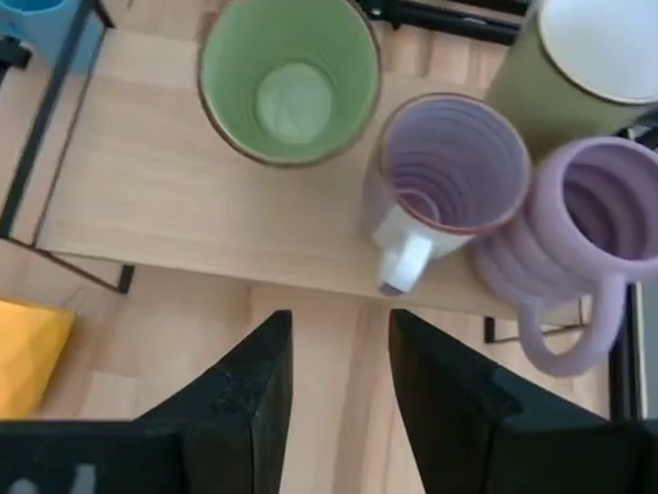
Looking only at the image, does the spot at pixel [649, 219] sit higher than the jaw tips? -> Yes.
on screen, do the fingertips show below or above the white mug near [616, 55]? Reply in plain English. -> The fingertips appear below the white mug near [616, 55] in the photo.
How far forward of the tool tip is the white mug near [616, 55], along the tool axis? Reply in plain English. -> Still 18.2 cm.
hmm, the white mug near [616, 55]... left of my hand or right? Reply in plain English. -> Right, I think.
